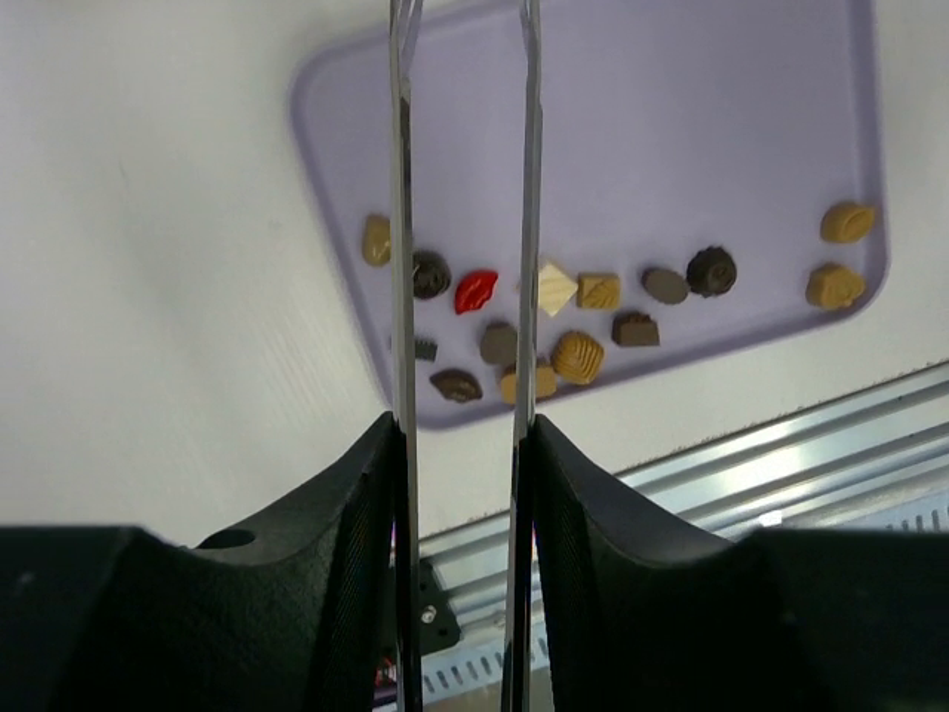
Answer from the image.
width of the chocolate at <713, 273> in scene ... 2.6 cm
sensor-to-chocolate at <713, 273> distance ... 32.6 cm
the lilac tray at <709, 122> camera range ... 31.7 cm
